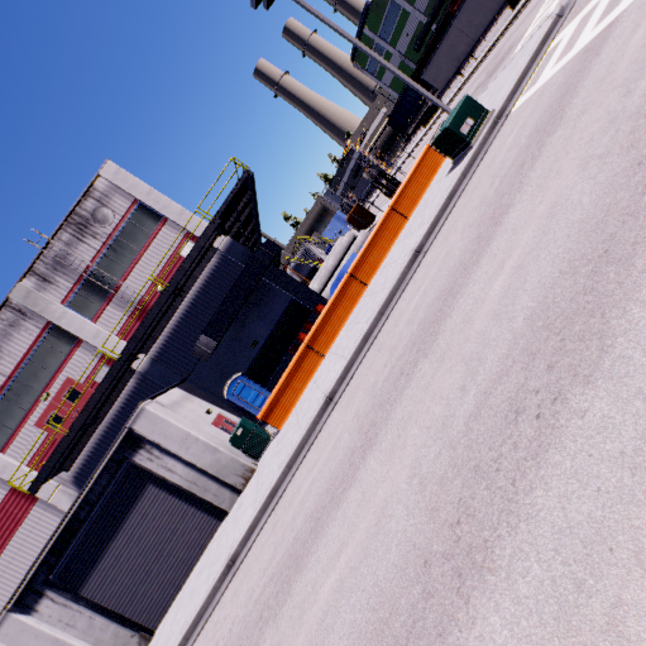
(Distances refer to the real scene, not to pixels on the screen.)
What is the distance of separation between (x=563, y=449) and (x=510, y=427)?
2.47ft

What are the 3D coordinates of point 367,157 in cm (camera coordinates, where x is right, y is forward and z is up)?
(796, 7066, 2938)

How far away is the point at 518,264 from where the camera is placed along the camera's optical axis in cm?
580

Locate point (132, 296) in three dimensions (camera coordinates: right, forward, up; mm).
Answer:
(-10527, 22939, 1514)

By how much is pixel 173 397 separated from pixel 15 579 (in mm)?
13791

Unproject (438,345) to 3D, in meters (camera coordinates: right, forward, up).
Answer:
(1.99, 6.89, -0.38)

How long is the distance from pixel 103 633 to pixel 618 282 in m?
19.2

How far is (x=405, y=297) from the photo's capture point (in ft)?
35.6

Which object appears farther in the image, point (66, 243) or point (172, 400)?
point (66, 243)

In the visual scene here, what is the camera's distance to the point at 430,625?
11.6ft

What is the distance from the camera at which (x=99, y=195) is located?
74.9ft

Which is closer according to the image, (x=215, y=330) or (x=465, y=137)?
(x=465, y=137)

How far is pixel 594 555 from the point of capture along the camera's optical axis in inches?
101

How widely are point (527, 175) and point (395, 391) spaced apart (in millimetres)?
4868

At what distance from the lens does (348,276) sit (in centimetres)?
1608

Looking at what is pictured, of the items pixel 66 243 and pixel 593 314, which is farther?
pixel 66 243

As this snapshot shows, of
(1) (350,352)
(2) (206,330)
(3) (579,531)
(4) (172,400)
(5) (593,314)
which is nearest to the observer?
(3) (579,531)

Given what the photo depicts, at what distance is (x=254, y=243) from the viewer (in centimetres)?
3598

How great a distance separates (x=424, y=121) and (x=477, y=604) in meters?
51.9

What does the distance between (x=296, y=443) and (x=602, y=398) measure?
9.29m

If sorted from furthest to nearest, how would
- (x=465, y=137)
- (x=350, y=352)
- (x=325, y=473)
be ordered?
(x=465, y=137)
(x=350, y=352)
(x=325, y=473)

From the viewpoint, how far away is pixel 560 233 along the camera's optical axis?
5.21m

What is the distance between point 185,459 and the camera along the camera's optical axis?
15211 millimetres
